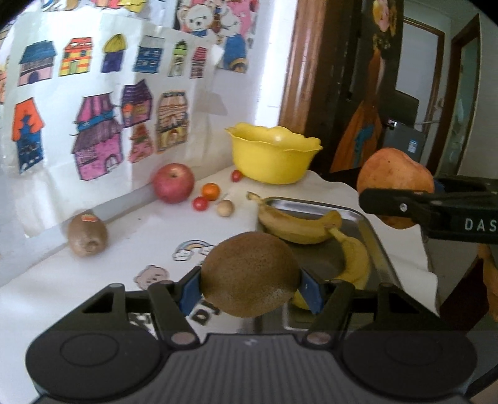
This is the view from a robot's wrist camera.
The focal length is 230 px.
**Find a metal tray and give the pixel.**
(314, 206)

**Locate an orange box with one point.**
Orange box not visible.

**Find the table and give the pixel.**
(130, 245)

